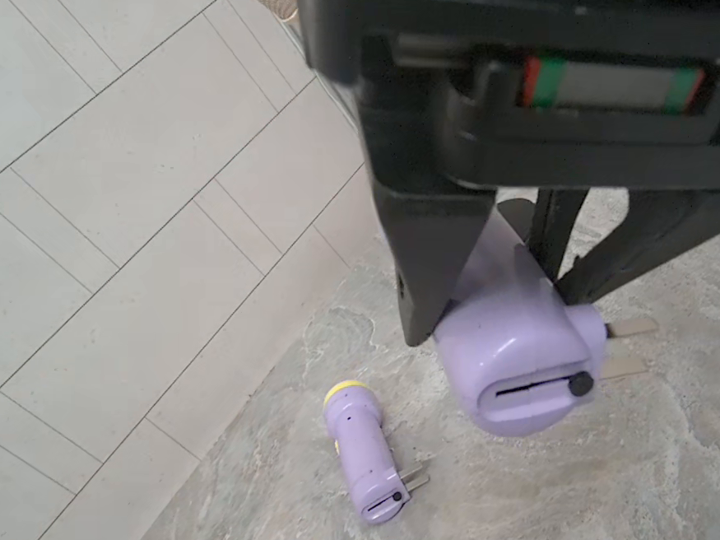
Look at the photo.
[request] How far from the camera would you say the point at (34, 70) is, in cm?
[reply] 62.4 cm
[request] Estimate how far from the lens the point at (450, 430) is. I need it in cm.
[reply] 38.8 cm
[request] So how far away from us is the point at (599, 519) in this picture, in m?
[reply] 0.260 m
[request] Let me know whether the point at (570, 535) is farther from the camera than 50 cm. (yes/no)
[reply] No
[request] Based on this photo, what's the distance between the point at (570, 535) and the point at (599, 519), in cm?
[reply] 1.8 cm
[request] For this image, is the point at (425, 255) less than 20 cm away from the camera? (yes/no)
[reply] Yes
